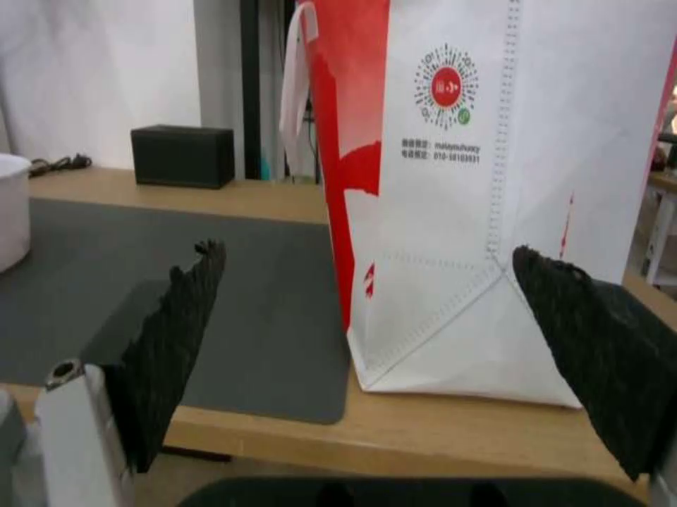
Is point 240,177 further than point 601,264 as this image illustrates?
Yes

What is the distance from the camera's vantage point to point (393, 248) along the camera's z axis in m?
0.270

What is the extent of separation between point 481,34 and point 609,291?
19.7 cm

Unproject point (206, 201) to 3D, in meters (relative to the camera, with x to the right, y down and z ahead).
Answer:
(-0.278, -0.087, 0.728)

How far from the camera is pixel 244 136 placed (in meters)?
1.016

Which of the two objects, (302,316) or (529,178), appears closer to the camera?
(529,178)

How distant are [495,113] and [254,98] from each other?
0.847 metres

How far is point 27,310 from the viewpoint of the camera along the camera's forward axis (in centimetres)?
39.2

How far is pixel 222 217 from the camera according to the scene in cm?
65.3

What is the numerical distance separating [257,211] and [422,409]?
498mm

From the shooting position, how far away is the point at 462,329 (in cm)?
27.8

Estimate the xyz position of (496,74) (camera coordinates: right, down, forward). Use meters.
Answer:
(0.112, -0.097, 0.241)

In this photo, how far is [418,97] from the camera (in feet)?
0.811

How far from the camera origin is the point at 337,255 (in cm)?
32.1

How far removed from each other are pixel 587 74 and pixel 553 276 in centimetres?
19.8

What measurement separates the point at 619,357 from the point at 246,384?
28.4 cm

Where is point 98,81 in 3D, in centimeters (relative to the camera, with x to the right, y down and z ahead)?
(-62.2, -34.2, 88.3)

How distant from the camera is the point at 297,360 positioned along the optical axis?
34.0cm

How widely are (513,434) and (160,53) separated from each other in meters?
0.953

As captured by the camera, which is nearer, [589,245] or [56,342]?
[589,245]

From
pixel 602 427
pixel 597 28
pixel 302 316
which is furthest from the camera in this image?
pixel 302 316

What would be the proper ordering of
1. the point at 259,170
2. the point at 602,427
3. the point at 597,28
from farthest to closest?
the point at 259,170 → the point at 597,28 → the point at 602,427

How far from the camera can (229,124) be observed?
103.7 centimetres
